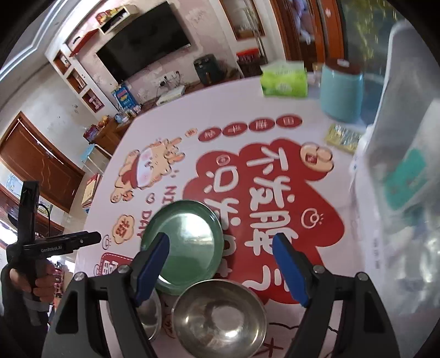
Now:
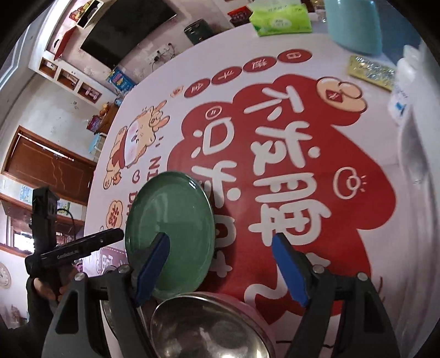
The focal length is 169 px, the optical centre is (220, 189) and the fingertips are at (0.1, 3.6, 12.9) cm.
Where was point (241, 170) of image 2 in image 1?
[242, 206]
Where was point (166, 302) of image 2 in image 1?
[191, 287]
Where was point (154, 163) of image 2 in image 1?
[170, 190]
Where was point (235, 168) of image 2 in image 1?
[238, 204]
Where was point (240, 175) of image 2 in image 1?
[240, 209]
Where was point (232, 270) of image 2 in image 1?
[232, 271]
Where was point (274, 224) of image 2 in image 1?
[262, 241]
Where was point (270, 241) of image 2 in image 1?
[258, 252]
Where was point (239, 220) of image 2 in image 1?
[238, 238]
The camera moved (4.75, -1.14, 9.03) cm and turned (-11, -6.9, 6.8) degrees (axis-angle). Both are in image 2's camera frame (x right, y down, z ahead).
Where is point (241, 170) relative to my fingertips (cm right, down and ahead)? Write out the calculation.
In image 1: (242, 206)
Lens distortion: small
Without the rotation = (242, 206) rotated by (11, 6.9, -6.8) degrees = (263, 169)
Shift in x = 263 - 241 = 22 px
Pixels from centre = 263 - 220 = 43 px
Depth = (focal length · move right - pixels from centre · move ahead) / shift = (169 · 4.75 - 43 · 9.03) / 22 = (802.75 - 388.29) / 22 = 414.46 / 22 = 18.8 cm
Right of the camera = (x - centre x) · depth / focal length = (241 - 220) · 18.8 / 169 = 2.3 cm
Down from the camera = (y - centre y) · depth / focal length = (170 - 189) · 18.8 / 169 = -2.1 cm
Offset = (right, down, depth) - fingertips = (2.3, -2.1, 18.8) - (0.1, 3.6, 12.9) = (2.2, -5.7, 5.9) cm
Would closing now pinch that exact spot? no
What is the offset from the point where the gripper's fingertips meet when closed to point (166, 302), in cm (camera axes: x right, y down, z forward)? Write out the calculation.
In image 1: (191, 287)
Lens distortion: too large to triangulate
Depth ≈ 11.7 cm
Right of the camera ≈ -4.7 cm
Down from the camera ≈ 9.8 cm
Offset = (right, down, depth) - fingertips = (-4.7, 9.8, 11.7) - (0.1, 3.6, 12.9) = (-4.8, 6.2, -1.2) cm
Would closing now pinch that exact spot? no
